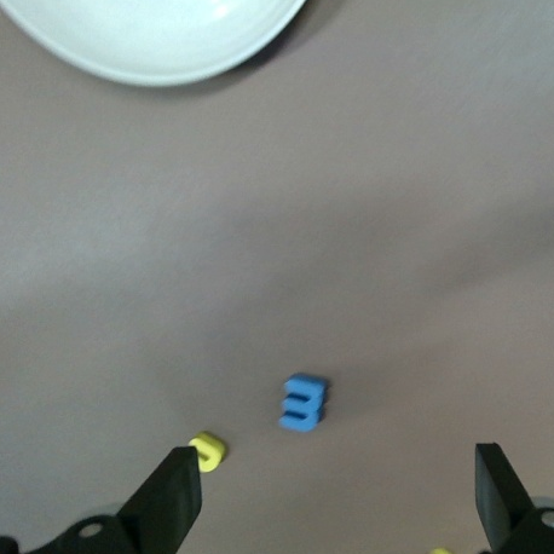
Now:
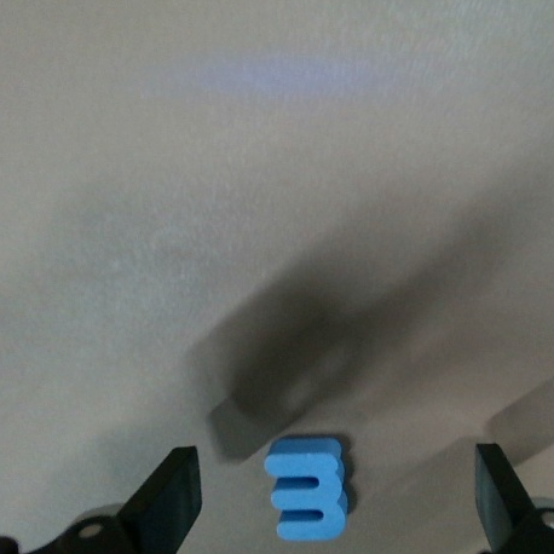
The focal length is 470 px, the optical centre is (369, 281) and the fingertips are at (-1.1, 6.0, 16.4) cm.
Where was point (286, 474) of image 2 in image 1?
[295, 391]
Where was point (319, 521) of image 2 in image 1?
[302, 420]
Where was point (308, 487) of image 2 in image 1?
[304, 400]
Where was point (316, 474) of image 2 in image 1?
[310, 394]
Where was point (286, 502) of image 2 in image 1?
[289, 406]
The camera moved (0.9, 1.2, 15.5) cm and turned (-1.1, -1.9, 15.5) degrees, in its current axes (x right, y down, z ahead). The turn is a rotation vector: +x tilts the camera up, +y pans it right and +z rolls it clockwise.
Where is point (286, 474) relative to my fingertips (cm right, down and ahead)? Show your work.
Same point in image 1: (295, 391)
Lens distortion: small
Without the rotation = (295, 391) rotated by (1.1, 1.9, -15.5) degrees = (342, 395)
Shift in y = 395 - 474 = -79 px
Pixels from centre = 395 - 281 = 114 px
Depth = (focal length * move down - pixels from centre * move ahead) / shift = (470 * 1.2 - 114 * 15.5) / (-79) = (564 - 1767) / (-79) = -1203 / (-79) = 15.2 cm
Right of the camera = (x - centre x) * depth / focal length = (286 - 369) * 15.2 / 470 = -2.7 cm
Down from the camera = (y - centre y) * depth / focal length = (474 - 281) * 15.2 / 470 = 6.2 cm
From the fingertips = (right, down, depth) - fingertips = (-2.7, 6.2, 15.2) - (-1.1, 6.0, 16.4) = (-1.6, 0.2, -1.2) cm
Between the fingers? yes
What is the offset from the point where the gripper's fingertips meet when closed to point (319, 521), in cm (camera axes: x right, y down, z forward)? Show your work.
Same point in image 1: (302, 420)
Lens distortion: small
Without the rotation = (302, 420) rotated by (1.1, 1.9, -15.5) degrees = (356, 421)
Shift in y = 421 - 521 = -100 px
Pixels from centre = 421 - 281 = 140 px
Depth = (focal length * move down - pixels from centre * move ahead) / shift = (470 * 1.2 - 140 * 15.5) / (-100) = (564 - 2170) / (-100) = -1606 / (-100) = 16.1 cm
Right of the camera = (x - centre x) * depth / focal length = (319 - 369) * 16.1 / 470 = -1.7 cm
Down from the camera = (y - centre y) * depth / focal length = (521 - 281) * 16.1 / 470 = 8.2 cm
From the fingertips = (right, down, depth) - fingertips = (-1.7, 8.2, 16.1) - (-1.1, 6.0, 16.4) = (-0.6, 2.2, -0.3) cm
Between the fingers? no
